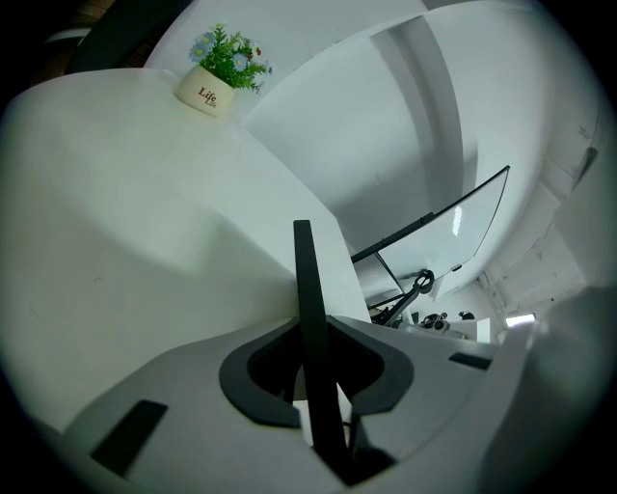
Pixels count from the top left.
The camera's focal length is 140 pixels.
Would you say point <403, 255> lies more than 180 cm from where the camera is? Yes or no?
no
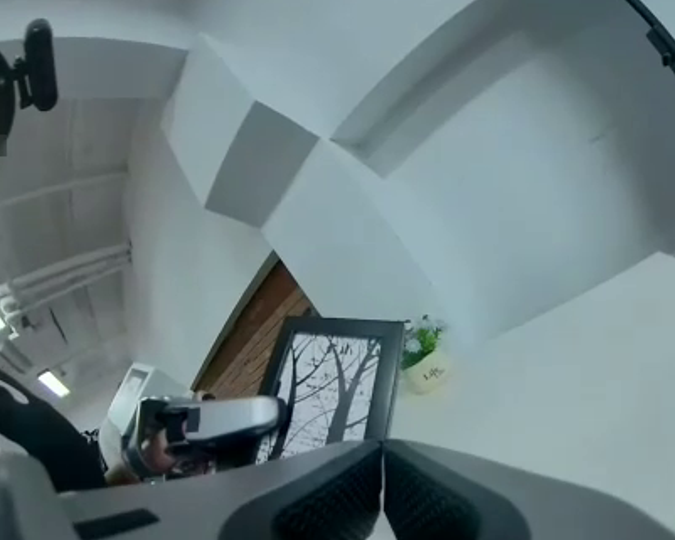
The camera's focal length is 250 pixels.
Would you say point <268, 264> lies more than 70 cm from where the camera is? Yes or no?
yes
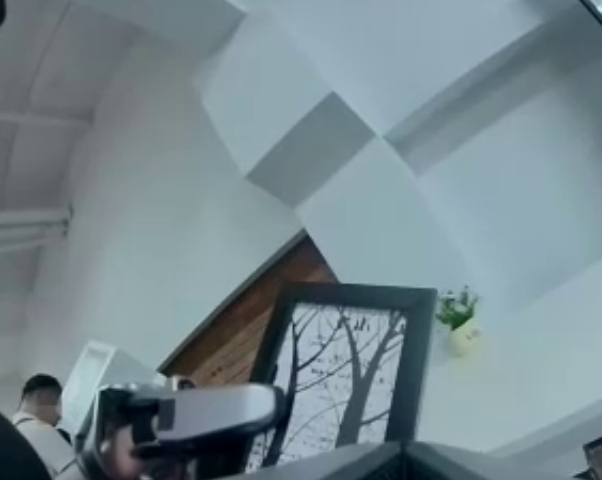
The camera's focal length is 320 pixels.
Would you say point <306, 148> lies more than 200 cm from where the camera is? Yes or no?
no
